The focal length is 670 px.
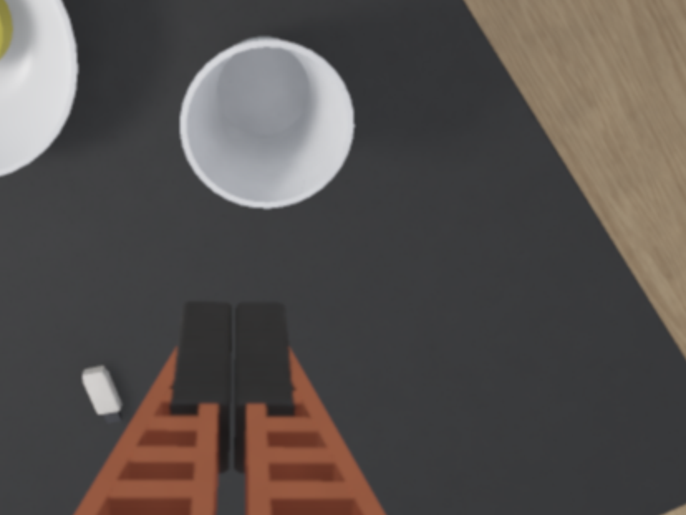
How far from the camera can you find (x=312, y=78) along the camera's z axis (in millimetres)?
392

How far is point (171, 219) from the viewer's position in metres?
0.440

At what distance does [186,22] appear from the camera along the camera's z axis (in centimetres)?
38.1

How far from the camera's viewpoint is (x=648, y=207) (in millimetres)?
1433

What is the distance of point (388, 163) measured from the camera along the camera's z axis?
442 mm

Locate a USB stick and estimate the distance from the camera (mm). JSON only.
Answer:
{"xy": [103, 393], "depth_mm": 493}

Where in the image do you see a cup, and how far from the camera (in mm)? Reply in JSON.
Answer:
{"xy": [267, 123], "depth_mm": 413}

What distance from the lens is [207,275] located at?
18.32 inches

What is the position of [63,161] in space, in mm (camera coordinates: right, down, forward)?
(-180, -62, 410)

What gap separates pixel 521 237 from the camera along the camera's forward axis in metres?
0.483

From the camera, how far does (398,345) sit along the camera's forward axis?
20.31 inches

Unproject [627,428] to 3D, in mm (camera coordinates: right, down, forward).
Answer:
(229, 140, 586)
